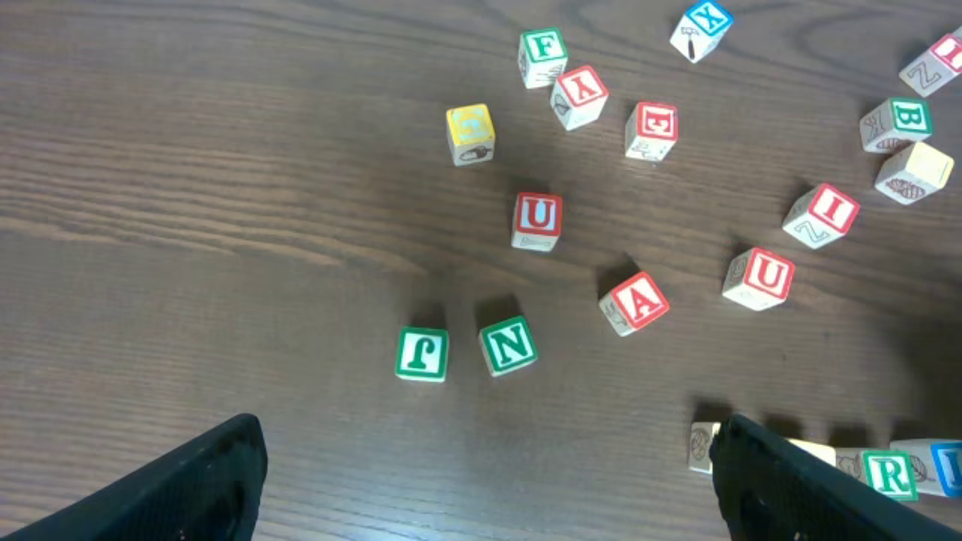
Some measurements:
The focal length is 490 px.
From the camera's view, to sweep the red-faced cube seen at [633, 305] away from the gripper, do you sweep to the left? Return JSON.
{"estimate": "no"}
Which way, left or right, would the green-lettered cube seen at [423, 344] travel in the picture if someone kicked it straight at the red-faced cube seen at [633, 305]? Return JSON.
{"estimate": "right"}
